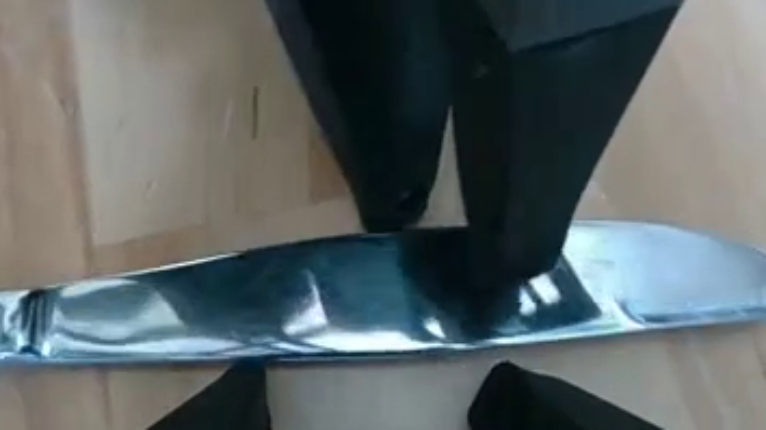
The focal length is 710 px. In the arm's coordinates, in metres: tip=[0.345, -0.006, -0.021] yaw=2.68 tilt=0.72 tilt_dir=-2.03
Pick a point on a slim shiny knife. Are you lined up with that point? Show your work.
Slim shiny knife: at (349, 297)
Where the gripper would land if it went straight down: (402, 399)
Offset right in the image ≈ -0.008 m
Offset up in the image ≈ 0.016 m
Image right, in the arm's axes = (cos(yaw), sin(yaw)) = (cos(2.68), sin(2.68)) = (-0.895, 0.445)
Image up, in the arm's axes = (-sin(yaw), cos(yaw)) = (-0.445, -0.895)
Move = offset right * image right + offset up * image up = -0.008 * (-0.895, 0.445) + 0.016 * (-0.445, -0.895) = (0.000, -0.018) m
Target = tip + move = (0.345, -0.006) + (0.000, -0.018) = (0.345, -0.024) m
Length of the move = sqrt(0.000^2 + (-0.018)^2) = 0.018 m
Lined up (within 0.02 m)? 0.018 < 0.02, so yes
